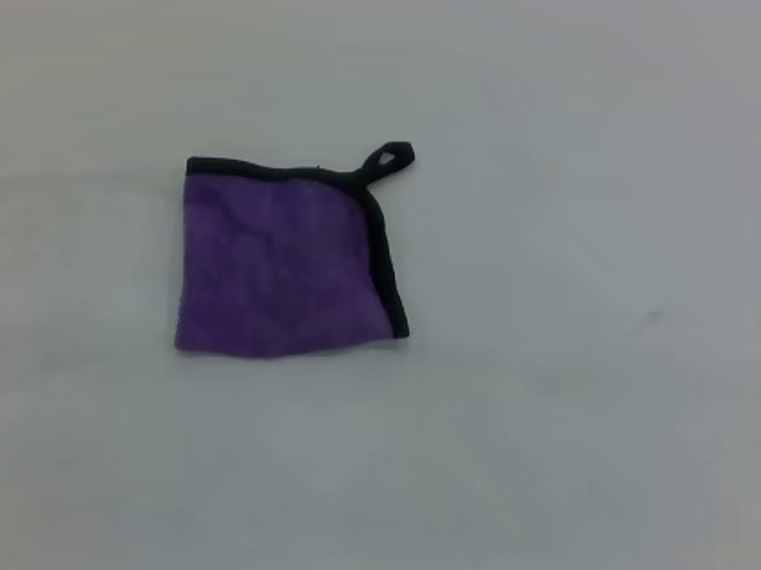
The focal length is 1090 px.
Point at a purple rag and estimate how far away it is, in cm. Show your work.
Position in the image: (289, 273)
Edges: (186, 245), (389, 251)
Size in pixels = √((389 - 186)² + (251 - 245)²) = 203 px
Actual size ≈ 10.6 cm
Distance = focal length · actual size / size in pixels = 1090 · 10.6 / 203 = 56.9 cm
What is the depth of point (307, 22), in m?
0.665
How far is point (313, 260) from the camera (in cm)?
56.7
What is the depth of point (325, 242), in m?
0.571
